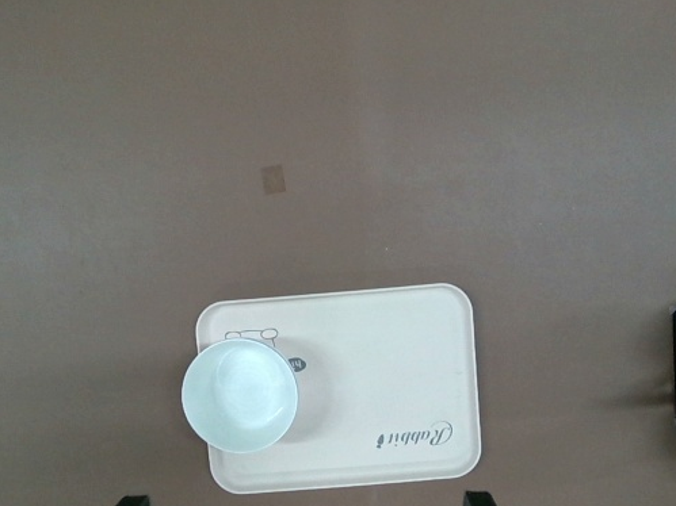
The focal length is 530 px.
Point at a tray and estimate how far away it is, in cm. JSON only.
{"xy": [407, 379], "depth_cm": 58.8}
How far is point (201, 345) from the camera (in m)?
0.59
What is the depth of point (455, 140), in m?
0.57
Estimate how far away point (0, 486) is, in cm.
60.6
